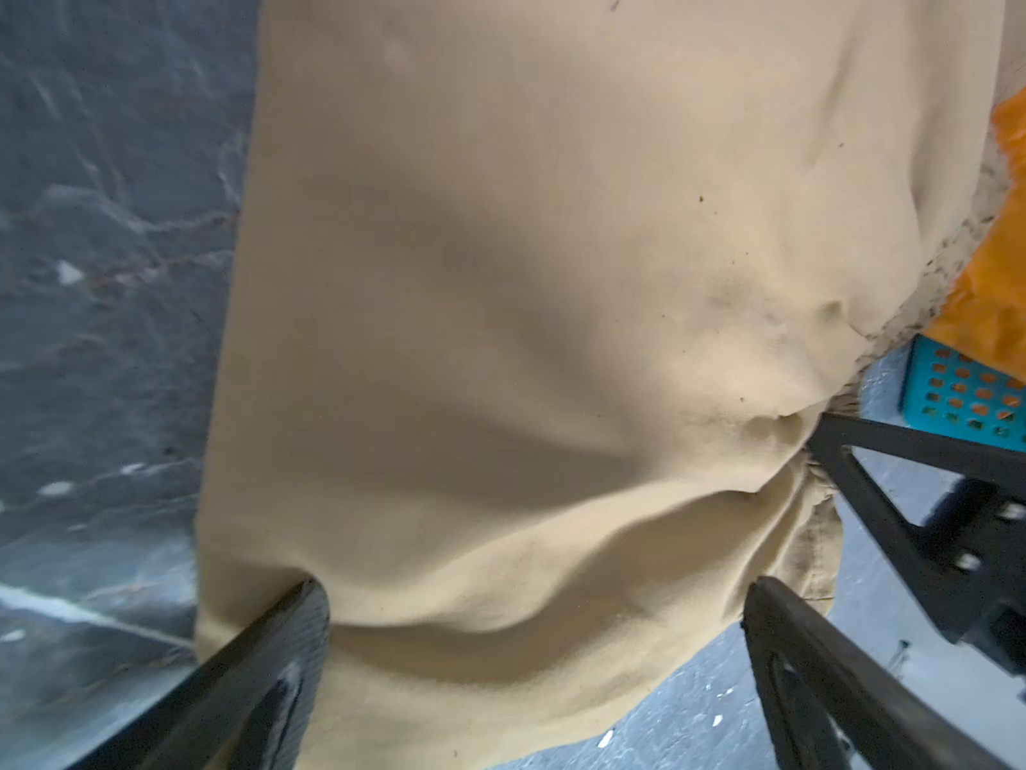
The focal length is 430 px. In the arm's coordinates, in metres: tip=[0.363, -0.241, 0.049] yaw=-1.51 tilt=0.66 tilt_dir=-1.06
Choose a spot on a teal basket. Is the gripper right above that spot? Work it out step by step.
Teal basket: pixel (989, 400)
Spot straight below the gripper: (482, 561)
Gap right in the image: about 0.350 m
Gap up in the image: about -0.006 m, after correcting for the viewing angle (in raw pixels, the point is above the landing spot)
Image right, in the arm's axes = (cos(yaw), sin(yaw)) = (cos(-1.51), sin(-1.51)) = (0.061, -0.998)
Image up, in the arm's axes = (-sin(yaw), cos(yaw)) = (0.998, 0.061)
Move = gap right * image right + gap up * image up = 0.350 * (0.061, -0.998) + (-0.006) * (0.998, 0.061) = (0.015, -0.350) m
Target = tip + move = (0.363, -0.241) + (0.015, -0.350) = (0.378, -0.591) m
Distance to move = sqrt(0.015^2 + (-0.350)^2) = 0.350 m
Lined up (within 0.02 m)? 0.350 >= 0.02, so no
